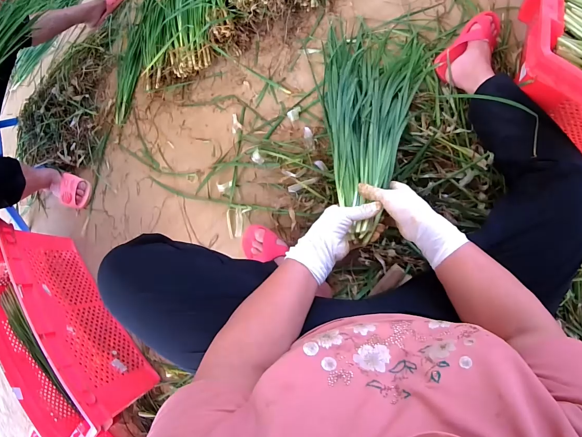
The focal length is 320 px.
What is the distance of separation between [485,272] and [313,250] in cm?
22.4

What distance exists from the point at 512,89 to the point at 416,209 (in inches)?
12.68

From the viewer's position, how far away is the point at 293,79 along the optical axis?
2.336ft

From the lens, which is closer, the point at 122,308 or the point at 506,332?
the point at 506,332

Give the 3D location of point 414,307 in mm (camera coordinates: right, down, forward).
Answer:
(160, 123, 395)

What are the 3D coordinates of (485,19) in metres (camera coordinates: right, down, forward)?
(0.424, -0.443, 0.516)

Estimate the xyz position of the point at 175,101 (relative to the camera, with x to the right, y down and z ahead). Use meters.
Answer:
(-0.318, -0.301, 0.777)

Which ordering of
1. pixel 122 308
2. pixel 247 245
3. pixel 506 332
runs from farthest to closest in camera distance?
pixel 247 245
pixel 122 308
pixel 506 332

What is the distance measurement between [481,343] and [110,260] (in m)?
0.473

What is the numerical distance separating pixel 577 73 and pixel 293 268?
1.679ft

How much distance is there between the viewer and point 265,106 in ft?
2.388

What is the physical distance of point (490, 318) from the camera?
0.296m

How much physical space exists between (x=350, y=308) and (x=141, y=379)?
0.639m

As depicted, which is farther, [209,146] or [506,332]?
[209,146]

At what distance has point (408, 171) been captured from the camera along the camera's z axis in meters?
0.608

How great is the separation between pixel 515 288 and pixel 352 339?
0.664 feet

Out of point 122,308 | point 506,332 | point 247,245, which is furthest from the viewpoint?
point 247,245

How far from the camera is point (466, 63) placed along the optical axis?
1.820ft

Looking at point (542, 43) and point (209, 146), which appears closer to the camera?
point (542, 43)

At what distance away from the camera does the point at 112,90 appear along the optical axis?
2.778ft

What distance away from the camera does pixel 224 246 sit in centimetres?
73.0

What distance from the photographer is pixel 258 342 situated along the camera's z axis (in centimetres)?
34.7

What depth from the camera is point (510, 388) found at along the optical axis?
167mm
